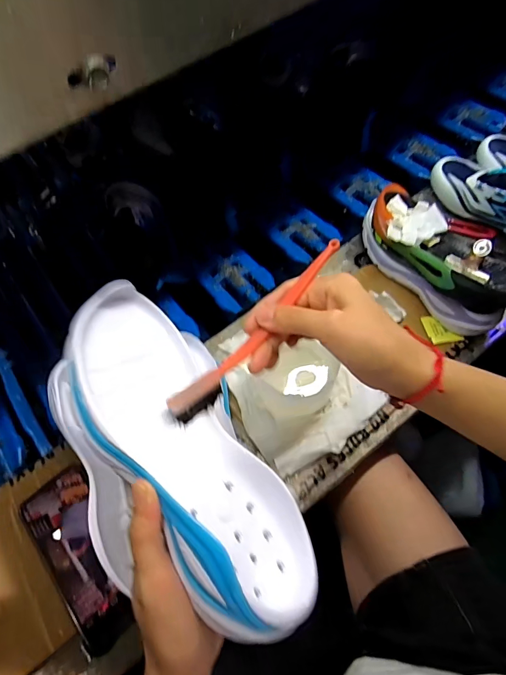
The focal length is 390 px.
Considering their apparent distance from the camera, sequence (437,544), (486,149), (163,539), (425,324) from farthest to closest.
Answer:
(486,149), (425,324), (437,544), (163,539)

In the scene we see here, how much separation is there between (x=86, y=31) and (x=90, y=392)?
0.219 meters

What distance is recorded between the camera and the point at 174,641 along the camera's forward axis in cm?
20.5

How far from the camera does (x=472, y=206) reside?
55.9cm

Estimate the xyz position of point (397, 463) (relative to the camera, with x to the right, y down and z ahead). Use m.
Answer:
(0.180, 0.158, 0.487)

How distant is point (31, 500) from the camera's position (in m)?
0.423

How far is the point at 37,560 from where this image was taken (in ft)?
1.328

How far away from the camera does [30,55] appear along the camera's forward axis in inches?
8.80

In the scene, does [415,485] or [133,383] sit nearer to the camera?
[133,383]

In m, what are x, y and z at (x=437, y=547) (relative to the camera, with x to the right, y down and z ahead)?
(0.206, 0.234, 0.433)

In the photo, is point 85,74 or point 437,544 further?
point 437,544

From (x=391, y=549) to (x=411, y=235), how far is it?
14.74 inches

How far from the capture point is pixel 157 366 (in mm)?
285

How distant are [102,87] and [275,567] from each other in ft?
1.071

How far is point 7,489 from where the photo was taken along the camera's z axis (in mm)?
444

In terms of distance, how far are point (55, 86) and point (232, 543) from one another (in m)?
0.302

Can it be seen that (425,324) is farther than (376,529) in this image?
Yes

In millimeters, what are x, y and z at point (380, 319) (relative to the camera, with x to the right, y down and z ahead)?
(84, -12, 257)

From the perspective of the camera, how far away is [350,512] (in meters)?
0.479

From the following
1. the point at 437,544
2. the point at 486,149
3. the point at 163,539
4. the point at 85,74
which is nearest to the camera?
the point at 163,539

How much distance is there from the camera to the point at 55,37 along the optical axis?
0.225 metres

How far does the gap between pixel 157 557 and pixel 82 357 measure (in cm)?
12.7

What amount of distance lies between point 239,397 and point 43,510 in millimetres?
244
